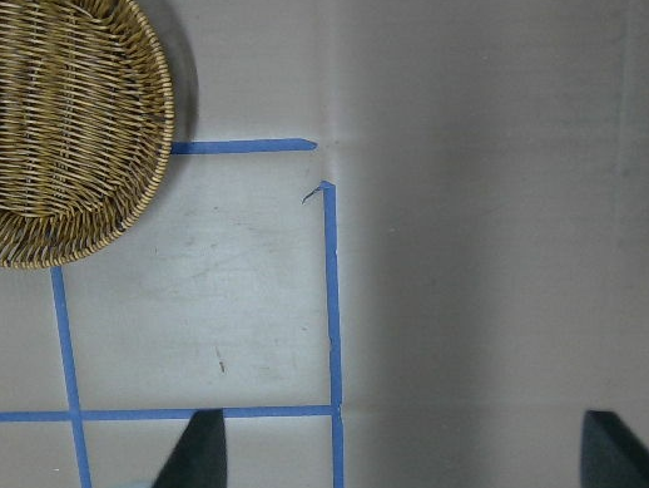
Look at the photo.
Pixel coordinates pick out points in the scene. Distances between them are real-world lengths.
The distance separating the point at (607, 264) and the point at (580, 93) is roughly 14.6 centimeters.
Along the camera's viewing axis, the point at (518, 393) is 52.3 centimeters out.
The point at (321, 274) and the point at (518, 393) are 20.9 centimeters apart.
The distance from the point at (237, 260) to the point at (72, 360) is 18.0 centimeters.
